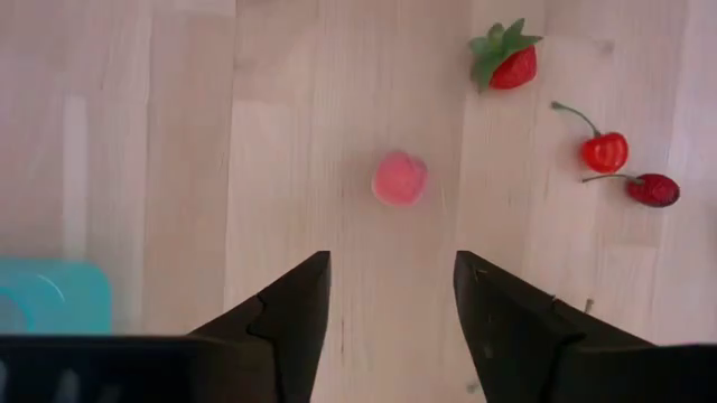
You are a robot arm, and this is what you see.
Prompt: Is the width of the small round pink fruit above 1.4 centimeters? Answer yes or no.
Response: Yes.

